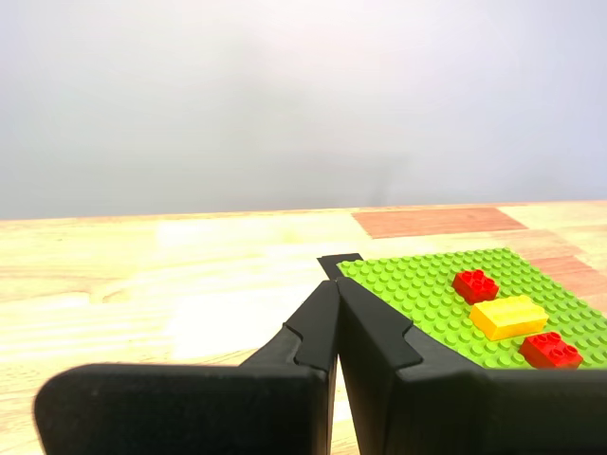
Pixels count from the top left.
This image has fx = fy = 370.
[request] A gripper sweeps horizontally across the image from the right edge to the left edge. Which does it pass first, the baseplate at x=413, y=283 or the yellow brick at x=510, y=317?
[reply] The yellow brick.
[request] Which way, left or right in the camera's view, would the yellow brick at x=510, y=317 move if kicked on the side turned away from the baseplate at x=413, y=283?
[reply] Left.
